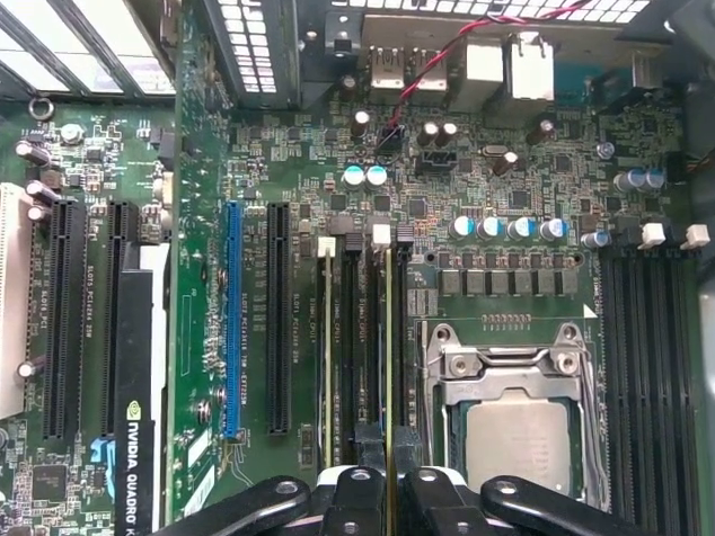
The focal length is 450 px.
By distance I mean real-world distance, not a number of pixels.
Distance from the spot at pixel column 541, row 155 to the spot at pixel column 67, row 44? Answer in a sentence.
The actual distance between the spot at pixel column 67, row 44 and the spot at pixel column 541, row 155 is close to 187 mm.
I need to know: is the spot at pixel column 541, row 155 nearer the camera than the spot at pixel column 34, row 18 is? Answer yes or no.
No
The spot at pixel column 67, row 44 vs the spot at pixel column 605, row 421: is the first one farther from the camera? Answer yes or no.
No
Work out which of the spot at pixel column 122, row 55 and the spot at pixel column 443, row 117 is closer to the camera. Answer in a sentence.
For the spot at pixel column 122, row 55 versus the spot at pixel column 443, row 117, closer to the camera is the spot at pixel column 122, row 55.
